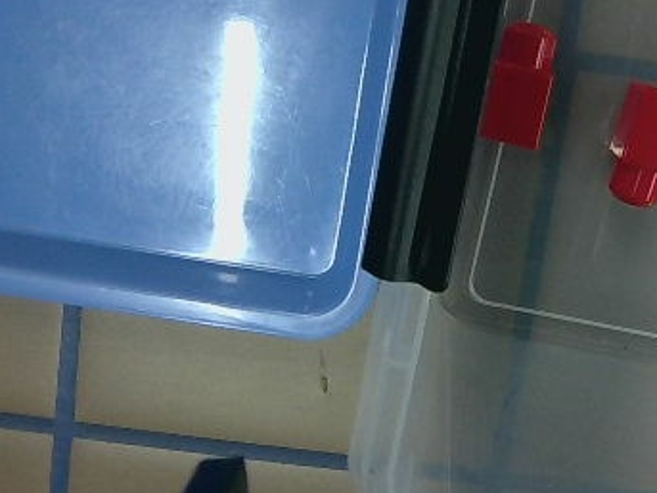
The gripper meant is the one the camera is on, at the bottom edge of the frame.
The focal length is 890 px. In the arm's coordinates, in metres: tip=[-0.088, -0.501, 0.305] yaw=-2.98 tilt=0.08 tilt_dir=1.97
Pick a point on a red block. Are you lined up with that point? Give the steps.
Red block: pixel (656, 131)
Going straight down, the gripper lands at: (458, 154)
Error right in the image ≈ 0.093 m
Error up in the image ≈ 0.017 m
Image right, in the arm's axes = (cos(yaw), sin(yaw)) = (cos(-2.98), sin(-2.98)) = (-0.987, -0.161)
Image up, in the arm's axes = (-sin(yaw), cos(yaw)) = (0.161, -0.987)
Move = error right · image right + error up · image up = 0.093 · (-0.987, -0.161) + 0.017 · (0.161, -0.987) = (-0.089, -0.032) m
New position = tip + move = (-0.088, -0.501) + (-0.089, -0.032) = (-0.177, -0.533) m
Distance to move = √((-0.089)² + (-0.032)²) = 0.095 m
Lined up (within 0.02 m)? 0.095 ≥ 0.02, so no
